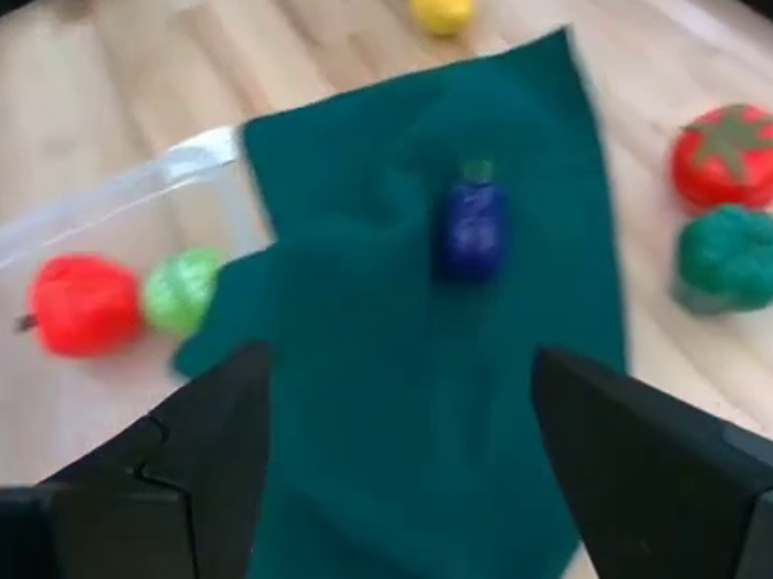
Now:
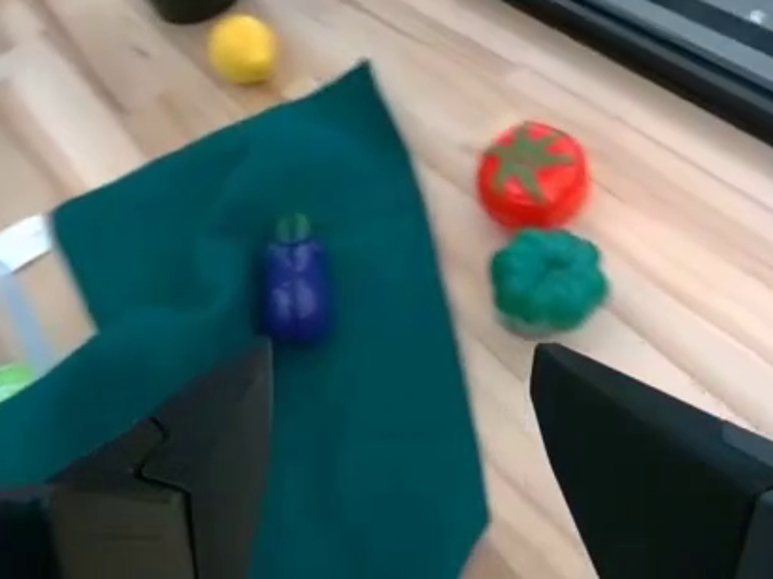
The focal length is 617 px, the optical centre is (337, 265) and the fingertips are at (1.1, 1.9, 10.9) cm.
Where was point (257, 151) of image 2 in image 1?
[449, 96]
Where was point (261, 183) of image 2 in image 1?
[445, 128]
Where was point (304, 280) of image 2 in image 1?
[487, 218]
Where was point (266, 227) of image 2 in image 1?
[450, 167]
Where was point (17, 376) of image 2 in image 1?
[208, 261]
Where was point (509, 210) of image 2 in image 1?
[704, 187]
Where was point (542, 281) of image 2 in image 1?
[739, 255]
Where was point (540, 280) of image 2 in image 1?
[736, 253]
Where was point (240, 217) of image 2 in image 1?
[423, 156]
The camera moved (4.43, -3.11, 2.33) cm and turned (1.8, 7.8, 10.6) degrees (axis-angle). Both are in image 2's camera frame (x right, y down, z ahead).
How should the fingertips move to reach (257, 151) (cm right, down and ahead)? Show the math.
Same point in image 1: (449, 96)
Lens distortion: small
With the camera's turn undone = (449, 96) rotated by (-1.8, -7.8, -10.6) degrees = (333, 109)
Parallax in x = 333 - 257 = 76 px
Pixels from centre = 333 - 337 = -4 px
Depth = (focal length × move right - pixels from centre × move ahead) / parallax = (617 × 4.43 - (-4) × 2.33) / 76 = (2733.31 - (-9.32)) / 76 = 2742.63 / 76 = 36.1 cm
Right of the camera = (x - centre x) × depth / focal length = (257 - 337) × 36.1 / 617 = -4.7 cm
Down from the camera = (y - centre y) × depth / focal length = (151 - 265) × 36.1 / 617 = -6.7 cm
From the fingertips = (right, down, depth) - fingertips = (-4.7, -6.7, 36.1) - (1.1, 1.9, 10.9) = (-5.8, -8.6, 25.2) cm
Between the fingers? no
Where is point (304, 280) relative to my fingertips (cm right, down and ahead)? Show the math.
Same point in image 1: (487, 218)
Lens distortion: small
With the camera's turn undone = (487, 218) rotated by (-1.8, -7.8, -10.6) degrees = (392, 220)
Parallax in x = 392 - 304 = 88 px
Pixels from centre = 392 - 337 = 55 px
Depth = (focal length × move right - pixels from centre × move ahead) / parallax = (617 × 4.43 - 55 × 2.33) / 88 = (2733.31 - 128.15) / 88 = 2605.16 / 88 = 29.6 cm
Right of the camera = (x - centre x) × depth / focal length = (304 - 337) × 29.6 / 617 = -1.6 cm
Down from the camera = (y - centre y) × depth / focal length = (280 - 265) × 29.6 / 617 = 0.7 cm
From the fingertips = (right, down, depth) - fingertips = (-1.6, 0.7, 29.6) - (1.1, 1.9, 10.9) = (-2.7, -1.2, 18.7) cm
Between the fingers? no
